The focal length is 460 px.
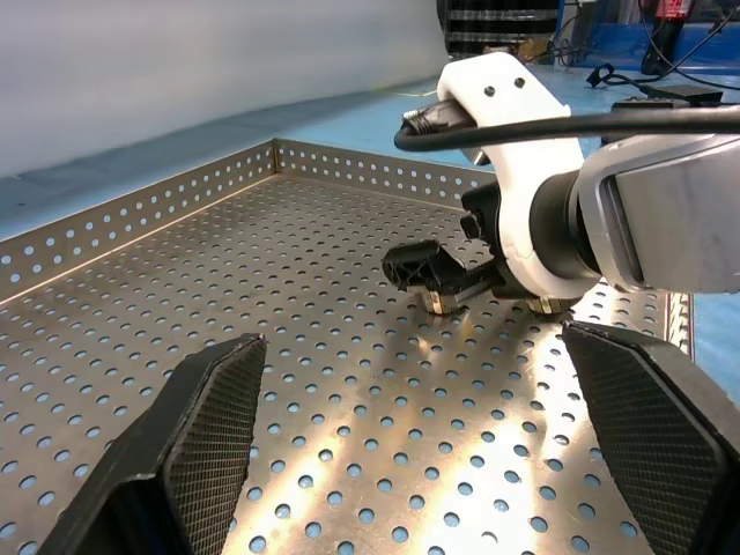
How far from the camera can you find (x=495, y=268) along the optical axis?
0.269 metres

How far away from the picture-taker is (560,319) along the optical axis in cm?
28.2

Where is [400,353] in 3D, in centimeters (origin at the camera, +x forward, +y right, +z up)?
(26.1, 1.7, -4.1)

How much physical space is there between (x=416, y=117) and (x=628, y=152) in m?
0.102

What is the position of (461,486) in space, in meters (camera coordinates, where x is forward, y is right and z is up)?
(0.193, 0.039, -0.087)

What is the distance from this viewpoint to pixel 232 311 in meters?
0.301

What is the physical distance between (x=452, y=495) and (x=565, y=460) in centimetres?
5.5

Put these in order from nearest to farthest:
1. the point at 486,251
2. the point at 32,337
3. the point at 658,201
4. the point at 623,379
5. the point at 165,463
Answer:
the point at 165,463 → the point at 623,379 → the point at 658,201 → the point at 32,337 → the point at 486,251

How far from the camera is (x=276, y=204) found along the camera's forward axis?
0.456 m

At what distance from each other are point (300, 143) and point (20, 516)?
408 mm

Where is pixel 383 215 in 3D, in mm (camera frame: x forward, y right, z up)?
(424, 11, 61)

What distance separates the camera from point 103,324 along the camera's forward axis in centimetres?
29.0

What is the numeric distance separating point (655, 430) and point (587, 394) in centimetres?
2.4

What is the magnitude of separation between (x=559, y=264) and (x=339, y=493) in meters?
0.143

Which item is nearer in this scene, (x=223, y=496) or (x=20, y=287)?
(x=223, y=496)

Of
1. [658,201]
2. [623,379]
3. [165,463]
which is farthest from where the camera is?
[658,201]

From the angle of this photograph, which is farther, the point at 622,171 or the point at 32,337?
the point at 32,337

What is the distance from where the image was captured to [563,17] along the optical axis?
108.2 cm

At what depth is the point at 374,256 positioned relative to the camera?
14.10 inches

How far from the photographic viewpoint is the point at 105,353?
26.7cm

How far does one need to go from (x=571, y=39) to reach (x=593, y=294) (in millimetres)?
1040

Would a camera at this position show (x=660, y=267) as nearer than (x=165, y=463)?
No

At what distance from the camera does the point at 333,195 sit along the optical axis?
469 millimetres
